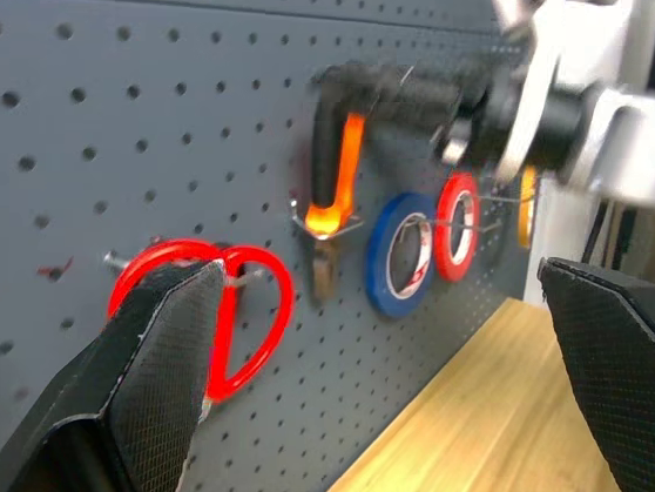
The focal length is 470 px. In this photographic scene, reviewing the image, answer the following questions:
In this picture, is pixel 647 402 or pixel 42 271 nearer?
pixel 647 402

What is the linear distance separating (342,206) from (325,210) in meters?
0.016

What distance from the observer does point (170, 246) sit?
0.202m

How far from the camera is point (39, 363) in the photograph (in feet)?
0.680

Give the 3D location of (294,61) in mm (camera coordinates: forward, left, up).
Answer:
(275, 20, 110)

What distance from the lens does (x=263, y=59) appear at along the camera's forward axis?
257 mm

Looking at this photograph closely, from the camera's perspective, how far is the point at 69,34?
0.182m

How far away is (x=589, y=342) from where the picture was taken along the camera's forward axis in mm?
83

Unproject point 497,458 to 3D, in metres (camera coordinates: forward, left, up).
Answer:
(0.442, -0.162, -0.204)

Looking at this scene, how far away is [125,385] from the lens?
0.063m

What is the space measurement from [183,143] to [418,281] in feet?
0.895

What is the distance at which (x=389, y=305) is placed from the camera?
40.0cm

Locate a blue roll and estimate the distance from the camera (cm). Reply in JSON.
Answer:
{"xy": [396, 253], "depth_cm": 41.2}

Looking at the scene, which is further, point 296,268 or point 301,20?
point 296,268

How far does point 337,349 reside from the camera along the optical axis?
0.379 metres

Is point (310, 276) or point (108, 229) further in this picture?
point (310, 276)

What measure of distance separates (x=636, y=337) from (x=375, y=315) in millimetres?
344

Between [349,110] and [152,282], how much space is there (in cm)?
19.2
